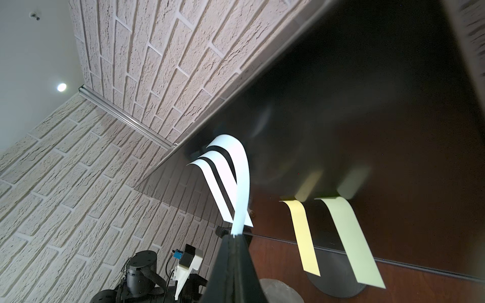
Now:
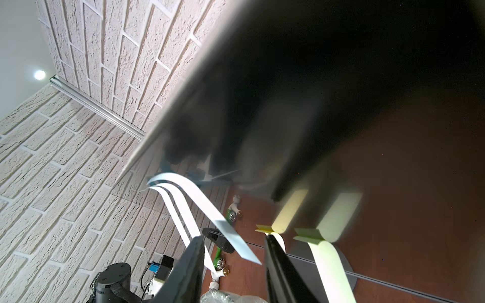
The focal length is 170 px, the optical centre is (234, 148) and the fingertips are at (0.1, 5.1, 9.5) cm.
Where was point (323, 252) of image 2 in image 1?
[337, 206]
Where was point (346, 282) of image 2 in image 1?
[356, 228]
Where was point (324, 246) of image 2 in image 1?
[339, 201]
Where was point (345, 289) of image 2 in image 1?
[355, 234]
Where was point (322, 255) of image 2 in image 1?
[335, 208]
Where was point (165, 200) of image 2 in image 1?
[205, 172]
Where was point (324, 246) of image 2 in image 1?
[340, 200]
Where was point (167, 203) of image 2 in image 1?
[207, 175]
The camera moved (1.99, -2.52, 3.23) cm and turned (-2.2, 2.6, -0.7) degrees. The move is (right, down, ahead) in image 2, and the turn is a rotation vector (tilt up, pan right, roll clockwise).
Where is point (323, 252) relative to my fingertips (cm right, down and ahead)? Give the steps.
Same point in image 1: (337, 206)
Lens distortion: small
With the camera's turn undone = (337, 206) rotated by (2.2, -2.6, 0.7) degrees = (325, 199)
Shift in y = 199 - 252 = -53 px
Pixels from centre = 199 - 148 = 51 px
Depth = (focal length * move down - pixels from centre * move ahead) / shift = (170 * (-2.52) - 51 * 3.23) / (-53) = (-428.4 - 164.73) / (-53) = -593.13 / (-53) = 11.2 cm
Right of the camera: about 5.9 cm
Down from the camera: about 6.4 cm
Offset = (right, down, depth) - fingertips = (5.9, 6.4, 11.2) - (0.1, 5.1, 9.5) = (5.8, 1.3, 1.7) cm
If I closed now, would that point be between the fingertips? no
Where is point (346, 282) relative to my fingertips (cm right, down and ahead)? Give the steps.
Same point in image 1: (356, 228)
Lens distortion: small
With the camera's turn undone = (356, 228) rotated by (2.2, -2.6, 0.7) degrees = (342, 219)
Shift in y = 219 - 282 = -63 px
Pixels from centre = 219 - 148 = 71 px
Depth = (focal length * move down - pixels from centre * move ahead) / shift = (170 * (-2.52) - 71 * 3.23) / (-63) = (-428.4 - 229.33) / (-63) = -657.73 / (-63) = 10.4 cm
Right of the camera: about 6.9 cm
Down from the camera: about 7.7 cm
Offset = (right, down, depth) - fingertips = (6.9, 7.7, 10.4) - (0.1, 5.1, 9.5) = (6.8, 2.6, 0.9) cm
If I closed now, would that point be between the fingertips? no
